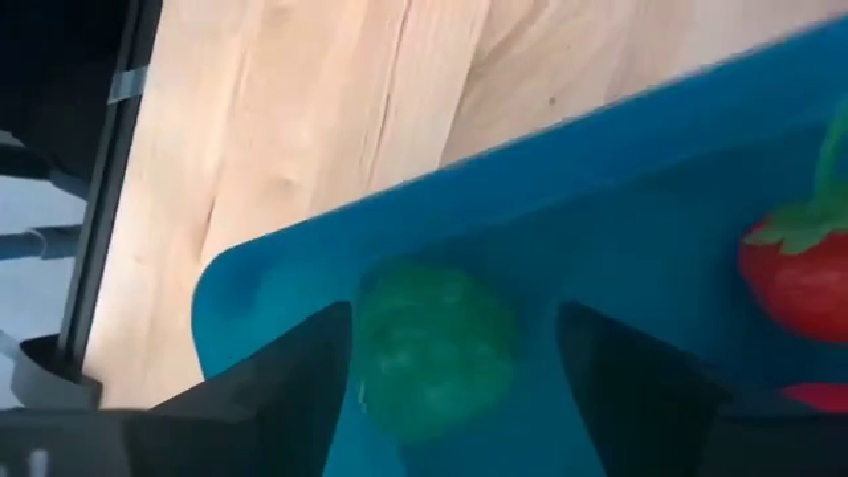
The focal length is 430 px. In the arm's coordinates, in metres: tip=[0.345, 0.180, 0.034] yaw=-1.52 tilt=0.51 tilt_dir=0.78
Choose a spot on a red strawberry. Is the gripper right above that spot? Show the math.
Red strawberry: pixel (794, 273)
Where the gripper would land: (476, 304)
Error right in the image: about 0.077 m
Error up in the image: about 0.010 m
Image right, in the arm's axes = (cos(yaw), sin(yaw)) = (cos(-1.52), sin(-1.52)) = (0.051, -0.999)
Image up, in the arm's axes = (-sin(yaw), cos(yaw)) = (0.999, 0.051)
Move = error right * image right + error up * image up = 0.077 * (0.051, -0.999) + 0.010 * (0.999, 0.051) = (0.014, -0.076) m
New position = tip + move = (0.345, 0.180) + (0.014, -0.076) = (0.359, 0.104) m
Distance to move = sqrt(0.014^2 + (-0.076)^2) = 0.077 m
Lined up (within 0.02 m)? 0.077 >= 0.02, so no
